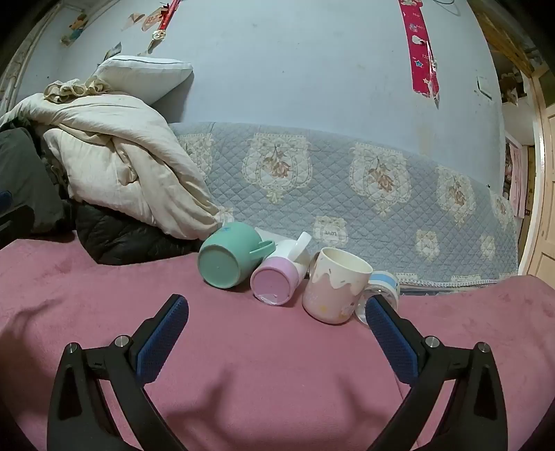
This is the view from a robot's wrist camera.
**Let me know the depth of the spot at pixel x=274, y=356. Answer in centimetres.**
20.4 centimetres

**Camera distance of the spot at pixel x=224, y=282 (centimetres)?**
30.5 centimetres

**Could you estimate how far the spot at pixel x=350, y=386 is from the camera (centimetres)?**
16.9 centimetres

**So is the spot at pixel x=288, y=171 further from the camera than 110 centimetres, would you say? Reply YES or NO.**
NO

